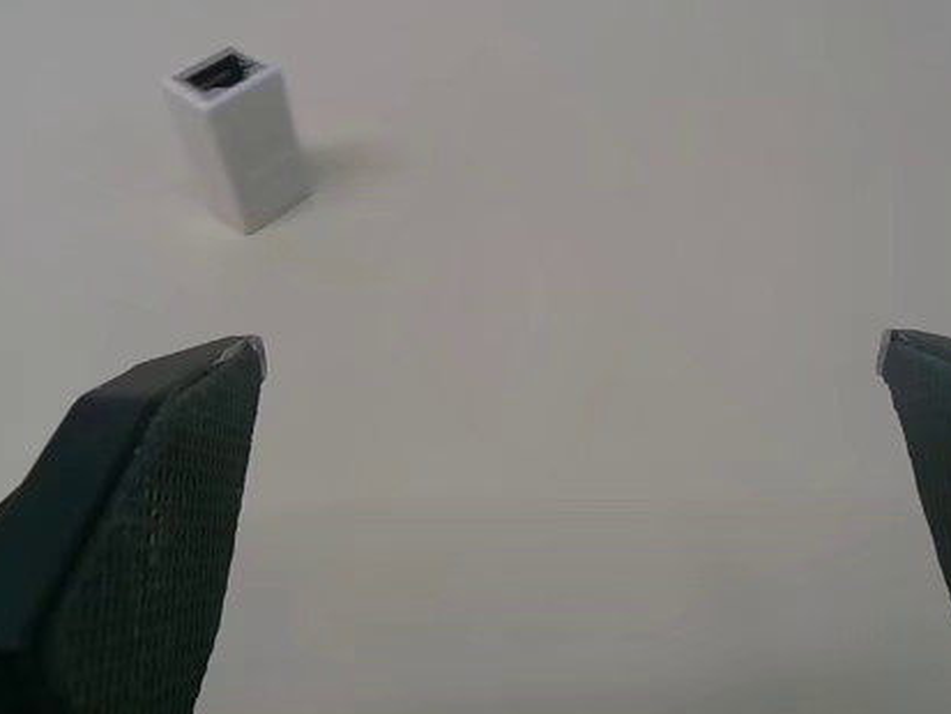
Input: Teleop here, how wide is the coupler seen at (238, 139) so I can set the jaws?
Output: around 0.9 in
